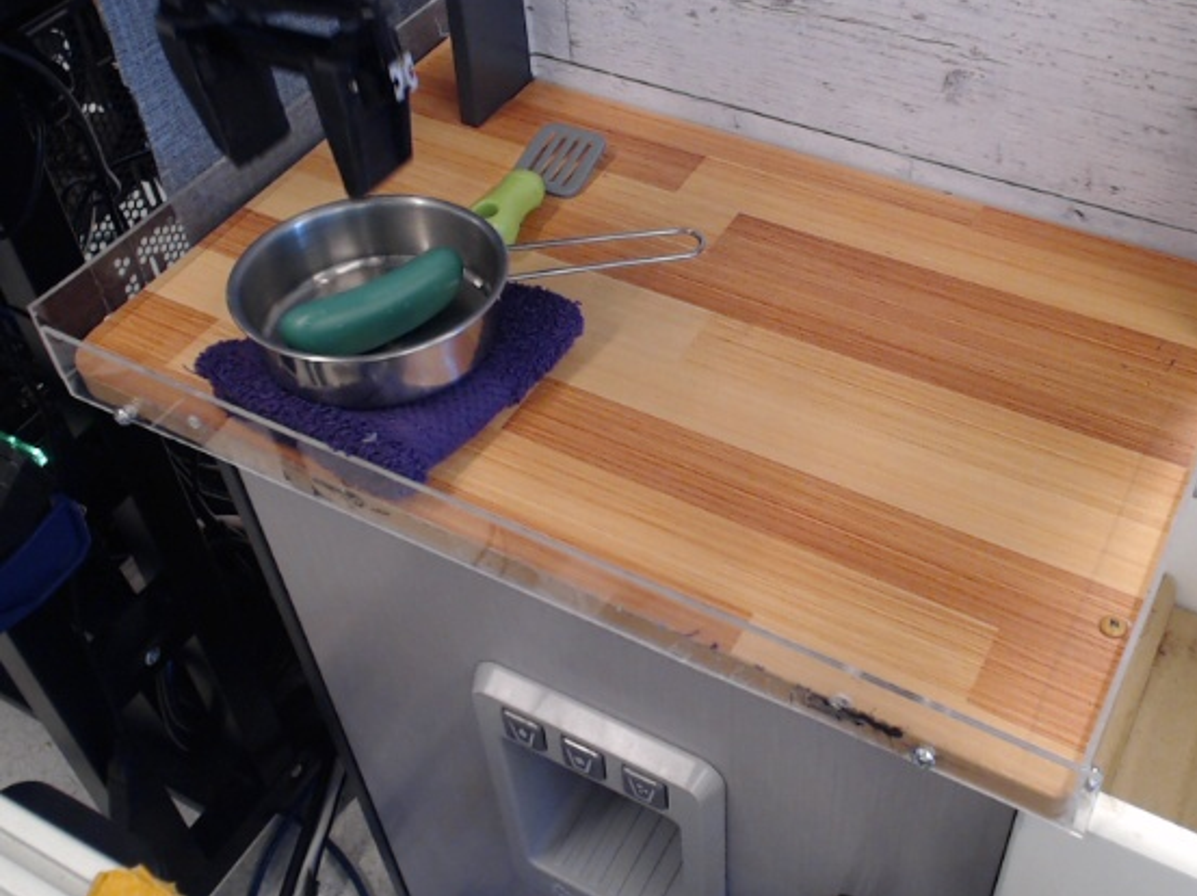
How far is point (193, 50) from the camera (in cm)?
41.9
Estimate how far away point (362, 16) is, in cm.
37.7
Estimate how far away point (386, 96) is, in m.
0.396
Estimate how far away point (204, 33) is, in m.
0.421
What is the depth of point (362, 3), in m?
0.380
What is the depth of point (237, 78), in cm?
43.8
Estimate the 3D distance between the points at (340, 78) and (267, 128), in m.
0.080
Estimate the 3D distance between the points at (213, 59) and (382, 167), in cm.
6.5
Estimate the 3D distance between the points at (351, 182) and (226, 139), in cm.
5.5
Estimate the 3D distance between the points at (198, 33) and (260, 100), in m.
0.035
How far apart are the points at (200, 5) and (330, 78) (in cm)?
6.8
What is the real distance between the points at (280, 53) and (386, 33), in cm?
4.4
